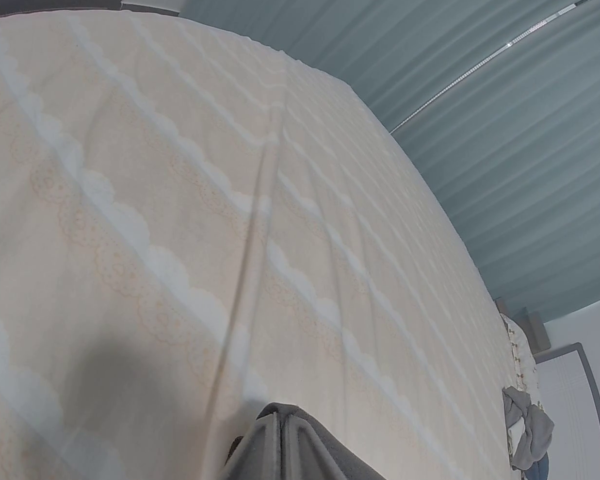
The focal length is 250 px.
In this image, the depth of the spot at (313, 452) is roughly 5.9 centimetres.
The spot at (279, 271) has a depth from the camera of 16.0 centimetres.
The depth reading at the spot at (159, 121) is 16.2 centimetres.
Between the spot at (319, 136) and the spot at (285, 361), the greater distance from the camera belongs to the spot at (319, 136).
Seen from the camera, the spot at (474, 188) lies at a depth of 129.3 centimetres.
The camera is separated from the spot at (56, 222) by 8.1 centimetres.
